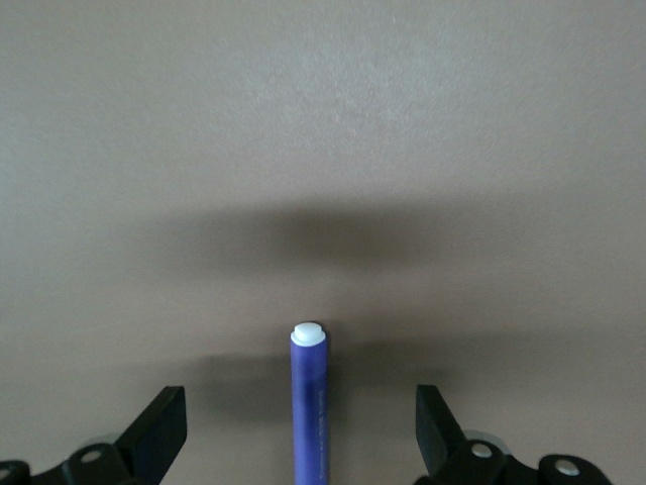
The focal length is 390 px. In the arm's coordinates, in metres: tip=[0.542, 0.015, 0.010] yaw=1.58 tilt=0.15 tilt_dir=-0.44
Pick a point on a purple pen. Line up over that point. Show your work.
Purple pen: at (308, 343)
Going straight down, the gripper lands at: (302, 389)
Error right in the image ≈ 0.003 m
Error up in the image ≈ 0.021 m
Image right, in the arm's axes = (cos(yaw), sin(yaw)) = (cos(1.58), sin(1.58)) = (-0.009, 1.000)
Image up, in the arm's axes = (-sin(yaw), cos(yaw)) = (-1.000, -0.009)
Move = error right × image right + error up × image up = 0.003 × (-0.009, 1.000) + 0.021 × (-1.000, -0.009) = (-0.021, 0.003) m
Goal = tip + move = (0.542, 0.015) + (-0.021, 0.003) = (0.521, 0.018) m
Length of the move = √((-0.021)² + 0.003²) = 0.021 m
Lined up to begin with (within 0.02 m)? 0.021 ≥ 0.02, so no
